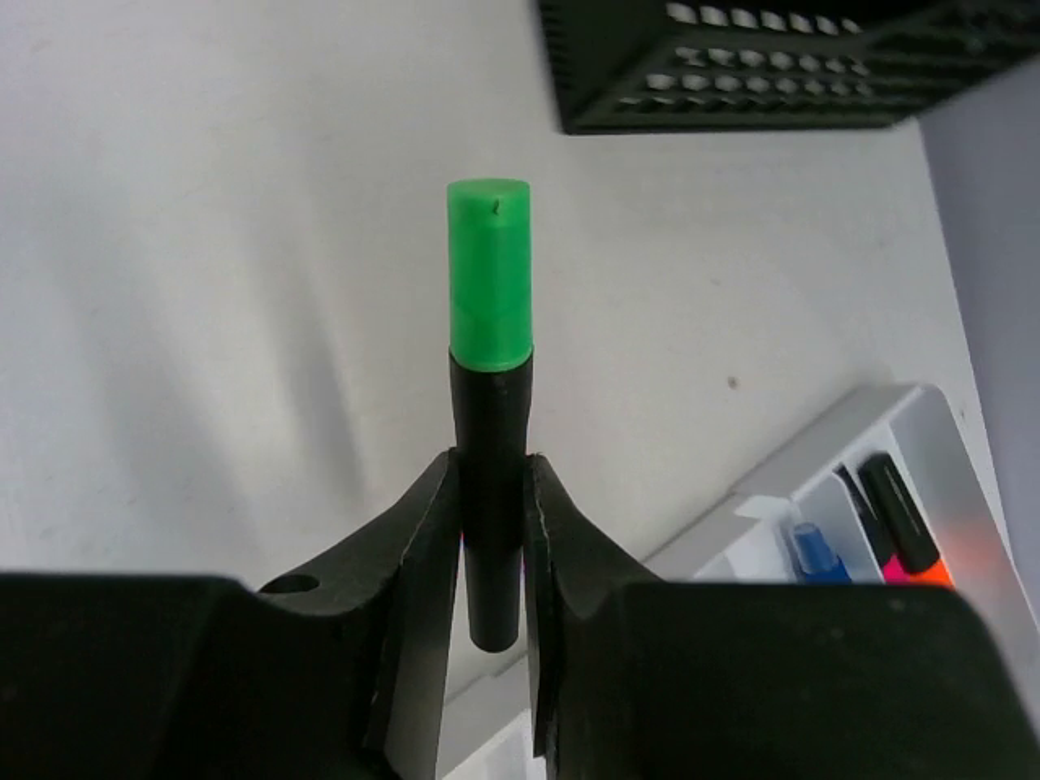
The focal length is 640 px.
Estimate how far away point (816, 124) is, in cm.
37.7
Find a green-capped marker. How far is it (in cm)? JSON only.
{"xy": [489, 210], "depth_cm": 10.3}
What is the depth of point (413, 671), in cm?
7.8
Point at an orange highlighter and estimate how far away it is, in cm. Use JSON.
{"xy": [894, 504], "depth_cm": 36.7}
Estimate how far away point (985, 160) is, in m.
0.413
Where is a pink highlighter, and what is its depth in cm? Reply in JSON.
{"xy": [883, 548], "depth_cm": 36.2}
